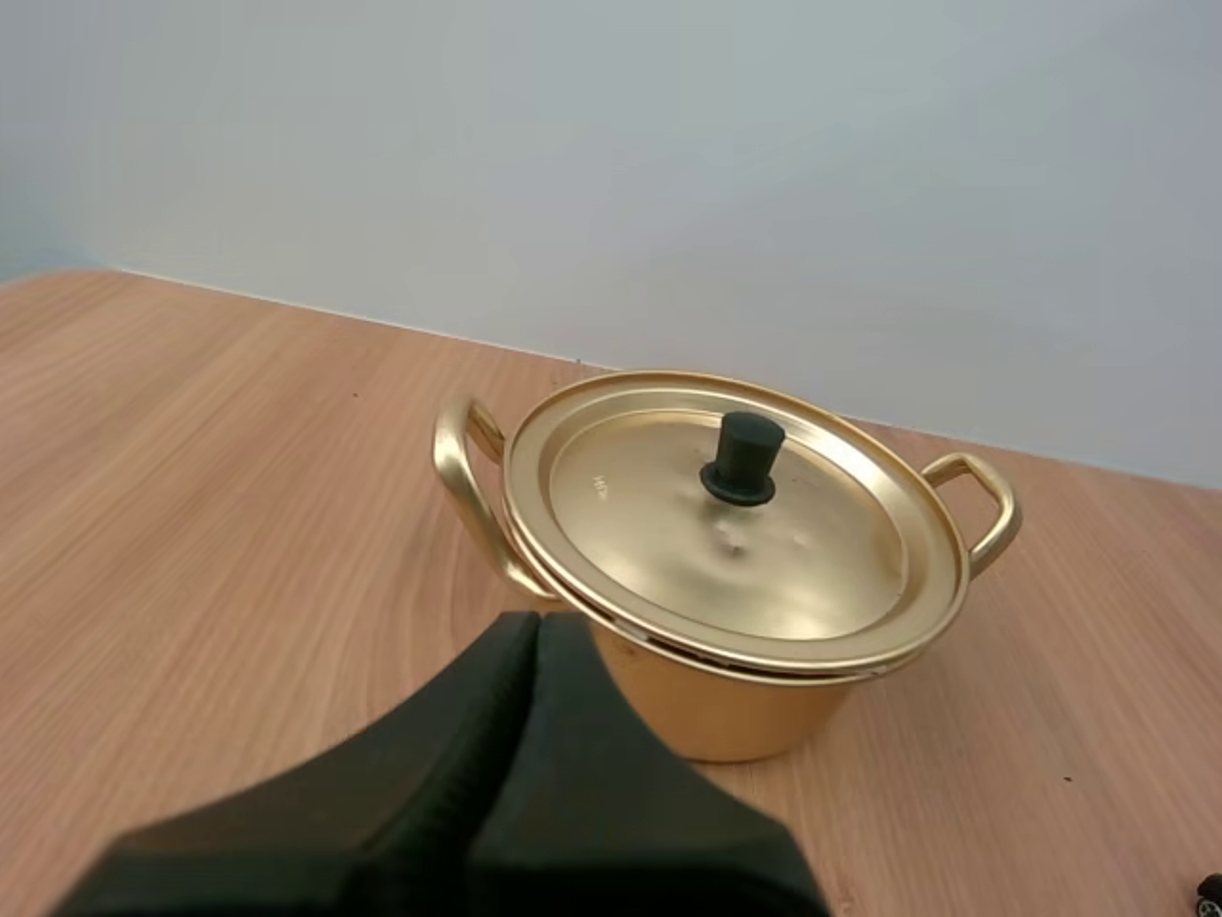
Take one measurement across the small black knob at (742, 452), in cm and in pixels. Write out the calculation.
True size: about 3.2 cm
Edge pixels: (734, 503), (750, 412)
Apparent size = sqrt((750 - 734)^2 + (503 - 412)^2) = 92 px
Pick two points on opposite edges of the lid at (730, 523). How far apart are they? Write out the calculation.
True size: about 16.2 cm
Edge pixels: (506, 462), (965, 587)
Apparent size = sqrt((965 - 506)^2 + (587 - 462)^2) = 476 px
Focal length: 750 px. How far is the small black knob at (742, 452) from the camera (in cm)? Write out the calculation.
Distance from the camera = focal length * true size / apparent size = 750 * 3.2 / 92 = 26.1 cm
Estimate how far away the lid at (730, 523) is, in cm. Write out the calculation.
Distance from the camera = focal length * true size / apparent size = 750 * 16.2 / 476 = 25.5 cm
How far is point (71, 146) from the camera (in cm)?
42.5
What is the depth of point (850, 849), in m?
0.242
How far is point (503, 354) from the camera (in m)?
0.479
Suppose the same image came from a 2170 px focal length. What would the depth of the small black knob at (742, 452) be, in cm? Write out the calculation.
Distance from the camera = focal length * true size / apparent size = 2170 * 3.2 / 92 = 75.5 cm
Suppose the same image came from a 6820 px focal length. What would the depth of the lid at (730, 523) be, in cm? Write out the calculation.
Distance from the camera = focal length * true size / apparent size = 6820 * 16.2 / 476 = 232.1 cm
